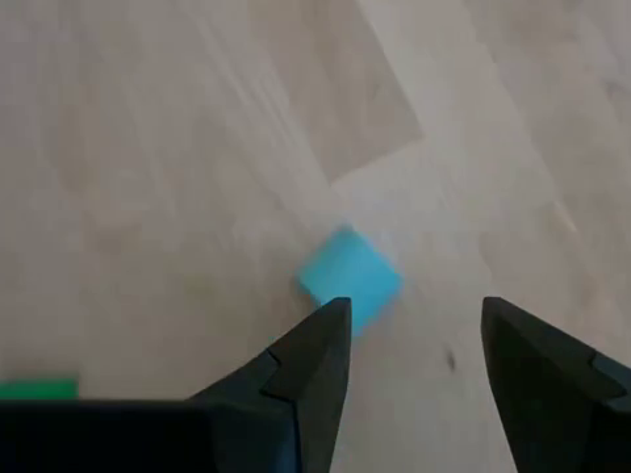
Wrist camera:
Q1. What is the forward (approach-axis) distance from the jaw tips to the blue block at (351,279)?
(A) 5.0 cm
(B) 10.7 cm
(C) 2.3 cm
(D) 22.9 cm
A1. A

Q2. How far left or right should I steer the arm to line up with the blue block at (351,279) in cm?
A2. left: 1.9 cm

